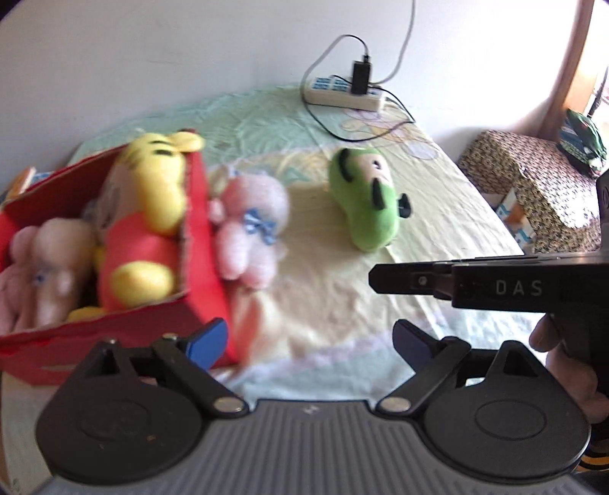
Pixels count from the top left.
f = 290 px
Input: distance camera the patterned box
[centimeters]
Output: I'd say 66.4cm.
Input: The green plush at (x=367, y=198): how wide in centimeters?
Output: 6.5cm, roughly.
Input: Which of the yellow tiger plush at (x=152, y=198) and the blue bow is at the front, depth-wise?
Output: The yellow tiger plush is the nearer one.
Input: How far from the blue bow at (x=247, y=225) is the green plush at (x=367, y=198) in centimeters?
Output: 12.4cm
